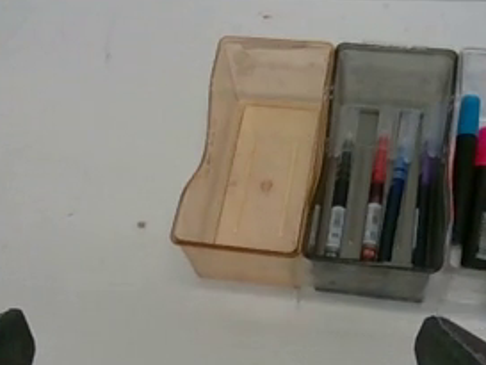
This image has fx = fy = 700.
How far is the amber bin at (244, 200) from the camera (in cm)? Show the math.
Real span ≈ 16.8 cm
Opposite edges: (233, 280), (270, 40)
Apparent span = √((270 - 233)² + (280 - 40)²) = 243 px
Depth = focal length · real span / apparent span = 700 · 16.8 / 243 = 48.4 cm
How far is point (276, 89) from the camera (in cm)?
52.2
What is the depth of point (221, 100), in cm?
49.5
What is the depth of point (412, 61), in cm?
47.1
